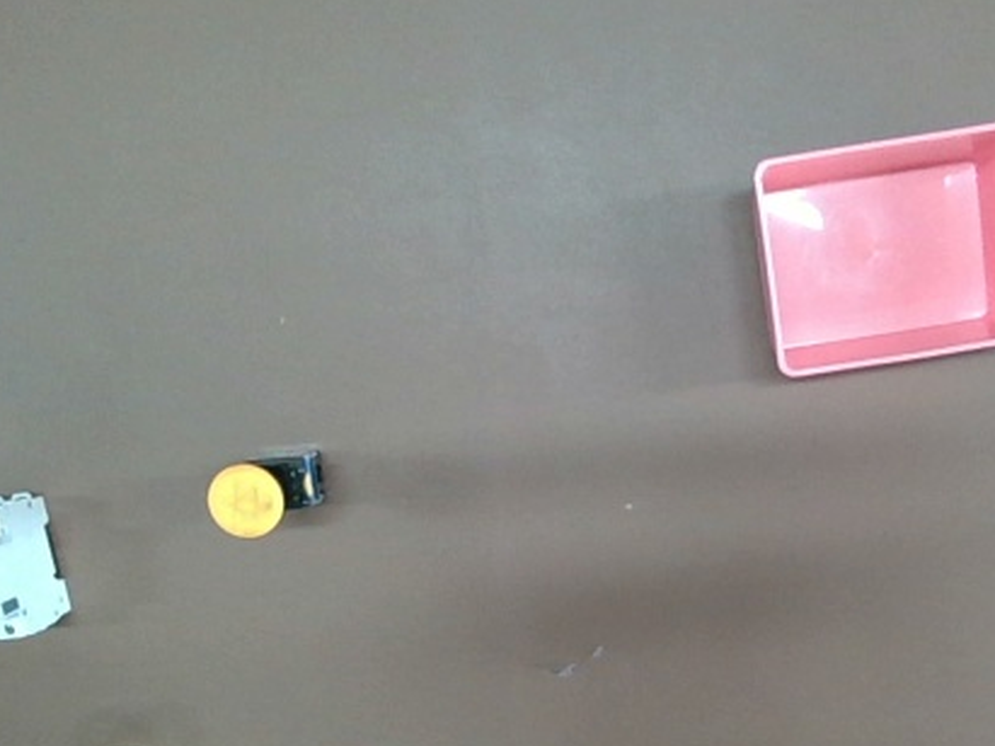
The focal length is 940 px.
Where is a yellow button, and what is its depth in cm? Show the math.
Location: (248, 502)
Edge pixels: (218, 474), (273, 528)
Span in pixels = sqrt((273 - 218)**2 + (528 - 474)**2) = 77 px
Real span ~ 4.0 cm
Depth = focal length * real span / span in pixels = 940 * 4.0 / 77 = 48.8 cm
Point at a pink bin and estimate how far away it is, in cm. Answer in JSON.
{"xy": [904, 245], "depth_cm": 53.5}
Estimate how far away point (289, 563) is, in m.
0.57
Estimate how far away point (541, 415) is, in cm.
55.4
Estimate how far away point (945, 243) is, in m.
0.54
